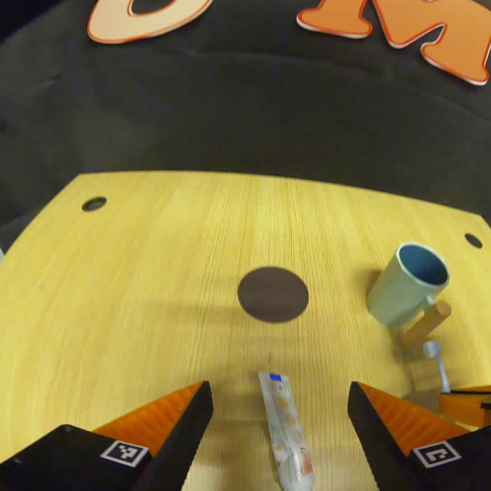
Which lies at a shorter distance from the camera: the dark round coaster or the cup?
cup

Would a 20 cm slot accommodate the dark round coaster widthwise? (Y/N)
Y

